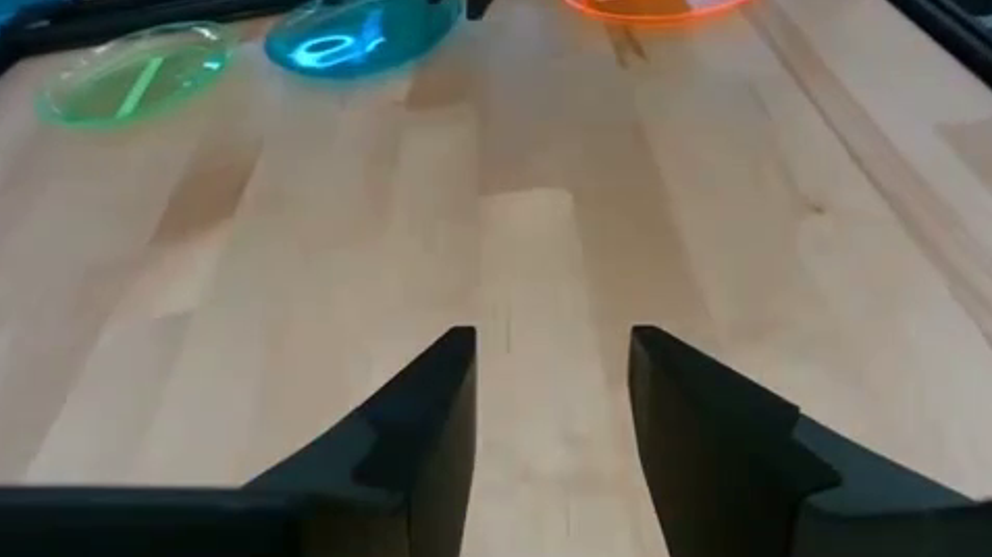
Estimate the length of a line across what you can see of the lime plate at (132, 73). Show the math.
Physical span ≈ 15.5 cm
Opposite edges: (44, 116), (227, 38)
Span in pixels = √((227 − 44)² + (116 − 38)²) = 199 px
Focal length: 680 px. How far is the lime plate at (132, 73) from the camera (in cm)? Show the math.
Depth = focal length × physical span ÷ span in pixels = 680 × 15.5 ÷ 199 = 53.0 cm
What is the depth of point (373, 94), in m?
0.469
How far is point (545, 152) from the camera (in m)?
0.385
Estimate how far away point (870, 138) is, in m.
0.350
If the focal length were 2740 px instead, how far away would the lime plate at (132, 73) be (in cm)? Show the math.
Depth = focal length × physical span ÷ span in pixels = 2740 × 15.5 ÷ 199 = 213.4 cm
